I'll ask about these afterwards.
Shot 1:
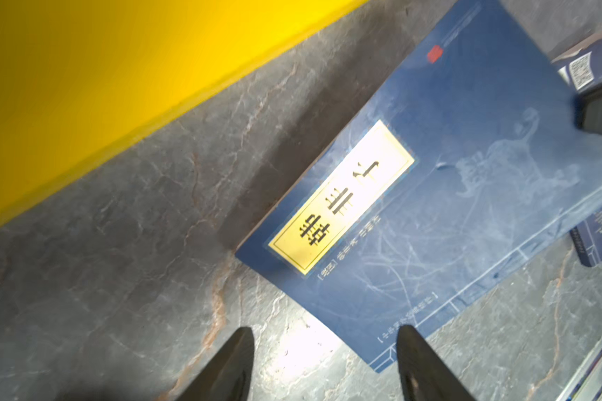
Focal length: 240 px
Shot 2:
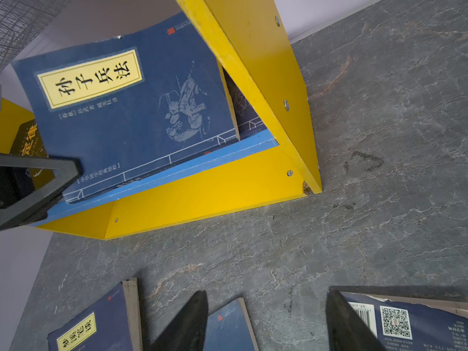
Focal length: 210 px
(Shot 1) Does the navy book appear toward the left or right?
Right
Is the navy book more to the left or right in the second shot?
Left
